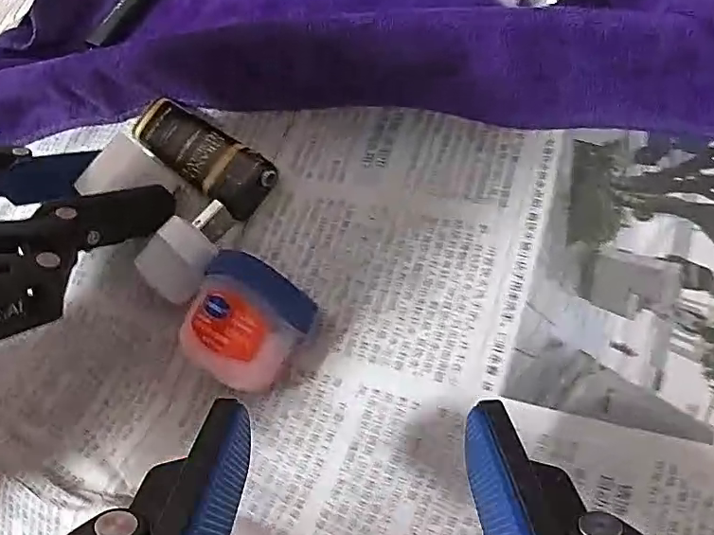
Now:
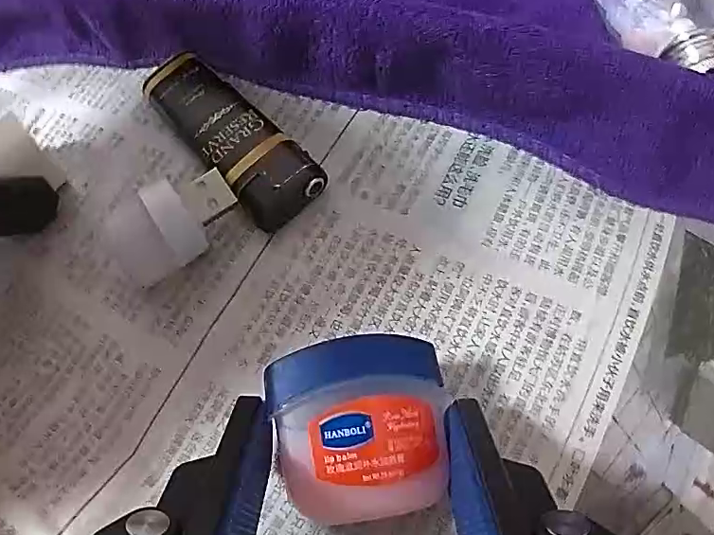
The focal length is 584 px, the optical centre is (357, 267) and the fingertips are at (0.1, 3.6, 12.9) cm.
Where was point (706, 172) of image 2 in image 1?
[579, 87]
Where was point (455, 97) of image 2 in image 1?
[369, 81]
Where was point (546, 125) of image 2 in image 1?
[442, 84]
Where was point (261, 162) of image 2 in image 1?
[226, 169]
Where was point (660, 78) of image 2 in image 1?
[521, 20]
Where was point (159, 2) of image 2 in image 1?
[127, 65]
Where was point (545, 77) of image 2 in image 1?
[434, 45]
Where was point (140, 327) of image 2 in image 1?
[159, 313]
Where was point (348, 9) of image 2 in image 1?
[276, 33]
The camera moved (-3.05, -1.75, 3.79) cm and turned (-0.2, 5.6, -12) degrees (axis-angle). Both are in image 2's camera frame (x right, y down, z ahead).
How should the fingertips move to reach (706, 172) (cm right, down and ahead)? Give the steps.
Match in image 1: (579, 87)
Lens distortion: too large to triangulate
Depth ≈ 12.7 cm
Right of the camera ≈ 8.8 cm
Down from the camera ≈ -2.4 cm
From the fingertips = (right, down, depth) - fingertips = (8.8, -2.4, 12.7) - (0.1, 3.6, 12.9) = (8.7, -6.0, -0.2) cm
Between the fingers? no
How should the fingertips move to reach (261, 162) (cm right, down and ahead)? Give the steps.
Match in image 1: (226, 169)
Lens distortion: small
Without the rotation = (226, 169) rotated by (0.2, -5.6, 12) degrees = (189, 133)
Shift in x = 189 - 261 = -72 px
Pixels from centre = 189 - 357 = -168 px
Depth = (focal length × move right - pixels from centre × move ahead) / shift = (584 × (-3.05) - (-168) × 3.79) / (-72) = (-1781.2 - (-636.72)) / (-72) = -1144.48 / (-72) = 15.9 cm
Right of the camera = (x - centre x) × depth / focal length = (261 - 357) × 15.9 / 584 = -2.6 cm
Down from the camera = (y - centre y) × depth / focal length = (162 - 267) × 15.9 / 584 = -2.9 cm
From the fingertips = (right, down, depth) - fingertips = (-2.6, -2.9, 15.9) - (0.1, 3.6, 12.9) = (-2.7, -6.5, 3.0) cm
Between the fingers? no
